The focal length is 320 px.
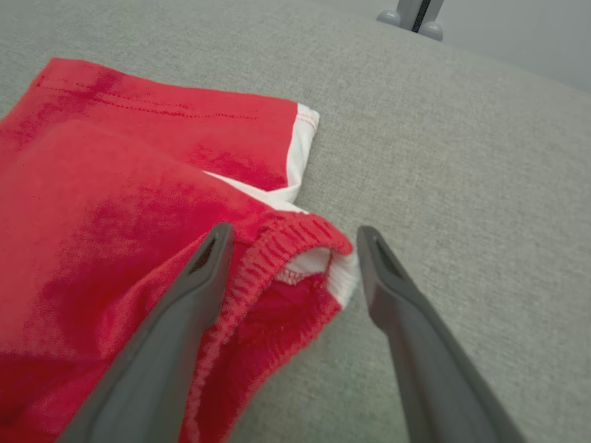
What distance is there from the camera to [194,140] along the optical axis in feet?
0.51

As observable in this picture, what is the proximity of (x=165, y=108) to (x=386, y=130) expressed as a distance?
4.85 inches

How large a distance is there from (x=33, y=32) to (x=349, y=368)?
0.29 metres

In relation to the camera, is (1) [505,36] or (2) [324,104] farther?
(1) [505,36]

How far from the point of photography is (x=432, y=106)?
19.4 centimetres

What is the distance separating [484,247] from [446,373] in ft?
0.34

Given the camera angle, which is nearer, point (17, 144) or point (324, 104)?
point (17, 144)

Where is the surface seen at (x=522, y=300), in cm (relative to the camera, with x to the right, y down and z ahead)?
(9.9, 3.5, 13.4)

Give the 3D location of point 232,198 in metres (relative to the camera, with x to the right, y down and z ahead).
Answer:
(-0.024, -0.009, 0.119)

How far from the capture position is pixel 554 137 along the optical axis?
191mm

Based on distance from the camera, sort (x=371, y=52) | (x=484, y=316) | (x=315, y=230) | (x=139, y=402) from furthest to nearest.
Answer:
(x=371, y=52) > (x=484, y=316) > (x=315, y=230) > (x=139, y=402)

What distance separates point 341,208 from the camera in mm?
150

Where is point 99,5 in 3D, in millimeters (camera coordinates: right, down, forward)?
(-149, -164, 229)

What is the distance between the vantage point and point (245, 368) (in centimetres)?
10.7

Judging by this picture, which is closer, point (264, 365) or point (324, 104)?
point (264, 365)

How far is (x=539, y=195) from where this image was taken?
0.540 ft

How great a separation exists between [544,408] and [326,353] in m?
0.09

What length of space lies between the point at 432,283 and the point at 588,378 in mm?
71

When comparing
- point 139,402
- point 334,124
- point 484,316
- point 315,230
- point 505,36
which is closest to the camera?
point 139,402

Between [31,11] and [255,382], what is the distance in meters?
0.30

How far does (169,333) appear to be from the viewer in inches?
2.67

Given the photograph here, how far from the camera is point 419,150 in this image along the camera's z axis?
0.17m

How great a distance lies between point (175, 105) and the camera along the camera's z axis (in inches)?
6.68
